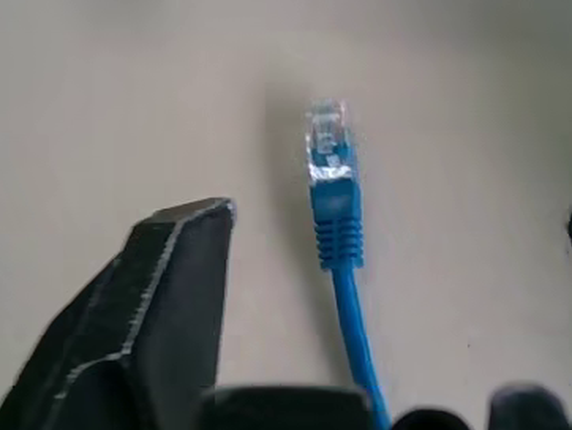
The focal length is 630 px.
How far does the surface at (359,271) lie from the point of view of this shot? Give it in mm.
Roughly 166 mm.
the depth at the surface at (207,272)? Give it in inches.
Roughly 3.4 in.
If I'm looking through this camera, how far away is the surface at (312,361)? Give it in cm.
Roughly 15.9 cm.
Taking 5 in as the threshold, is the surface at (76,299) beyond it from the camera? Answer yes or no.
No.
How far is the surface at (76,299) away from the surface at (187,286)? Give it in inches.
Roughly 0.5 in.
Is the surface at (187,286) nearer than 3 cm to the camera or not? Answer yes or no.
No.
